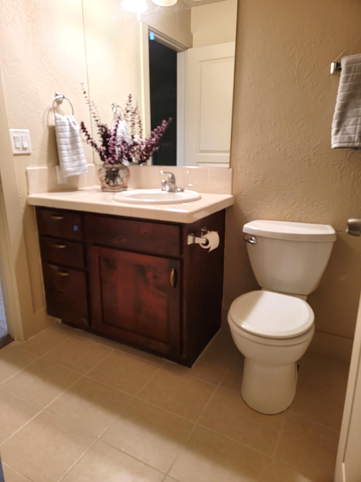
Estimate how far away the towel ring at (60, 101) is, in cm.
206.7
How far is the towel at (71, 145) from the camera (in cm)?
208.3
